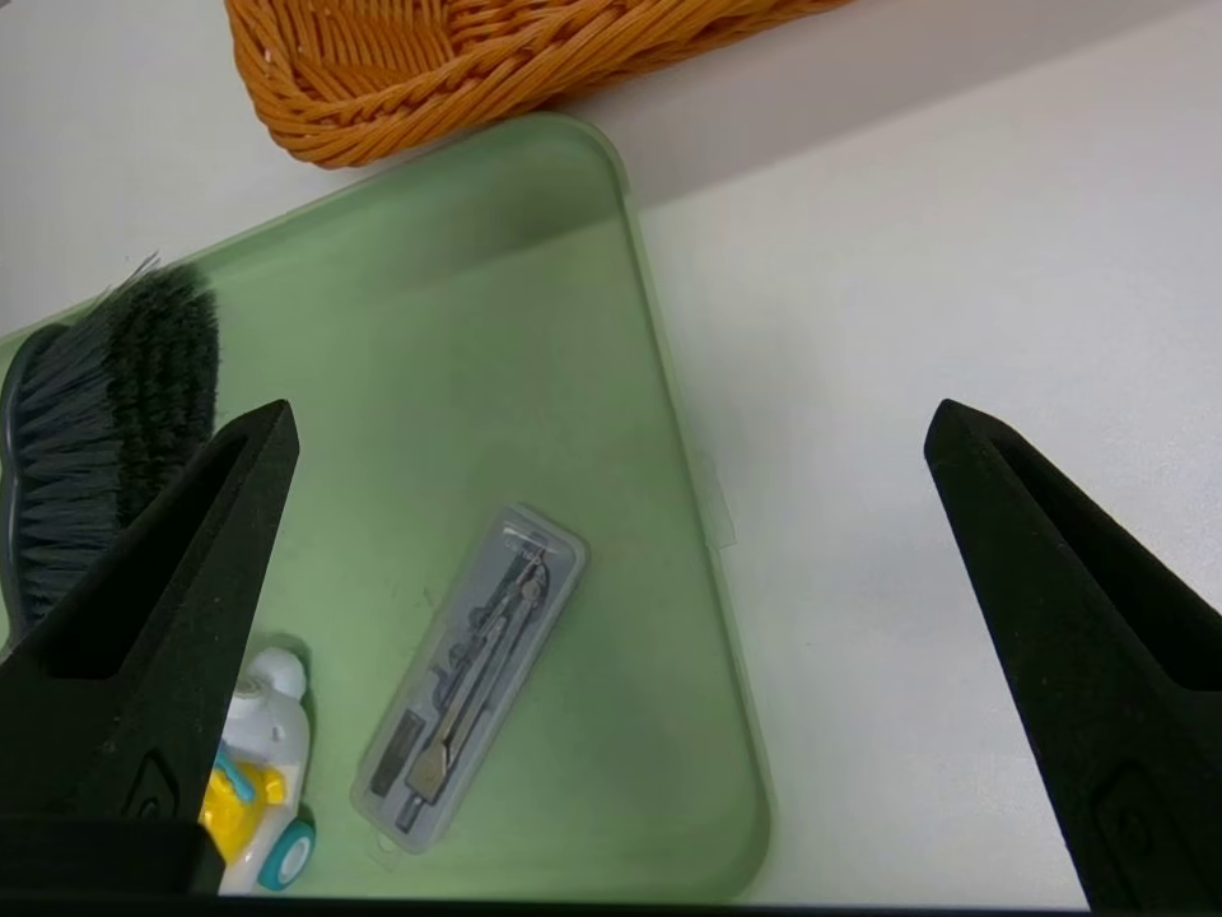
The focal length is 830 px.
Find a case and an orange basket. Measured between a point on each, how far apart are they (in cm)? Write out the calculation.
Case: pixel (474, 676), depth: about 28.1 cm
Orange basket: pixel (428, 77), depth: about 21.0 cm
Offset across the image: about 17.1 cm
Depth offset = 28.1 - 21.0 = 7.1 cm
Total distance = sqrt(offset across the image^2 + depth offset^2) = sqrt(17.1^2 + 7.1^2) = 18.5 cm
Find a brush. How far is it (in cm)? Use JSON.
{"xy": [98, 432], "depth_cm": 29.1}
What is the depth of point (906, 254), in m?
0.25
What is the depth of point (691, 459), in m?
0.27
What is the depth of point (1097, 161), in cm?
23.2
